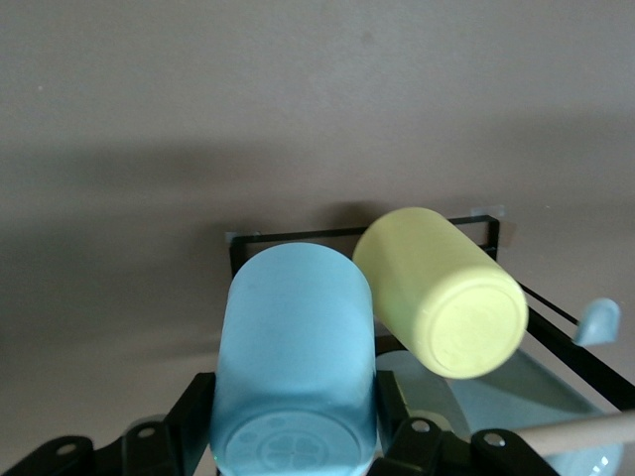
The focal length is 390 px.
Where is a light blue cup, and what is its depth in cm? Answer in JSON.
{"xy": [294, 409], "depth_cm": 11.9}
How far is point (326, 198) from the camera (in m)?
0.319
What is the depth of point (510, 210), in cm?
35.1
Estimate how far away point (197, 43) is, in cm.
26.7
